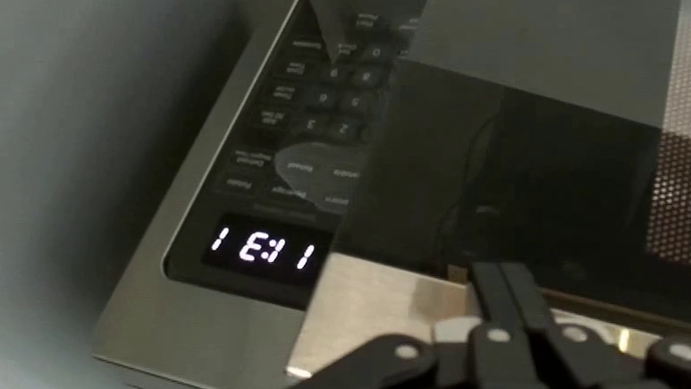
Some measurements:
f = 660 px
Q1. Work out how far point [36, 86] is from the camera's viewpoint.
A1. ~11.7 inches

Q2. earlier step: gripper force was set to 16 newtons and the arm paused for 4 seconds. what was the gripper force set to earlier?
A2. it was set to 16 newtons.

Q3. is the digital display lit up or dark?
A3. lit up

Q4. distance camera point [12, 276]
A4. ~12.0 inches

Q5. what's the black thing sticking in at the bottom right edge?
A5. it's the gripper, with its dark jointed fingers.

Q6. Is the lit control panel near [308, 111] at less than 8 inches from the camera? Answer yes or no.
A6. No

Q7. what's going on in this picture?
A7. a black gripper is up close to the front of a microwave, which appears upside down with its keypad and glowing clock in view.

